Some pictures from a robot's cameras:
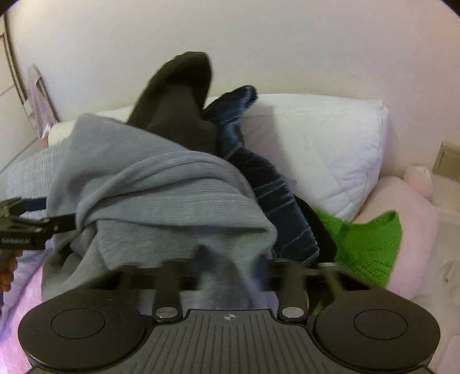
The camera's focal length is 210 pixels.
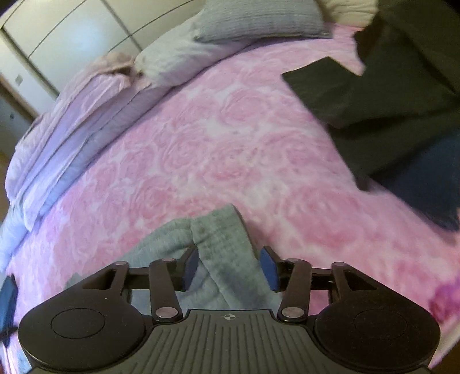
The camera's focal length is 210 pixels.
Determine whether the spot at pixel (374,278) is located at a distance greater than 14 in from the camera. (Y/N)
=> N
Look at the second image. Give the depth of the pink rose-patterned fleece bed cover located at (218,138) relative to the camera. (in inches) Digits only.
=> 15.9
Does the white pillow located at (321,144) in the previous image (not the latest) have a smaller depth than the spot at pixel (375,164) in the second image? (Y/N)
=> N
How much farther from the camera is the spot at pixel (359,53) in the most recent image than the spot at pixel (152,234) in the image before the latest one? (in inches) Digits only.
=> 7.8
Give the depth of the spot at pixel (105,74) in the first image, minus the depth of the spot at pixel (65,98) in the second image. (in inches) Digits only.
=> 5.2
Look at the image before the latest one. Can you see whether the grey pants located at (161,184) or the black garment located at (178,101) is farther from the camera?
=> black garment
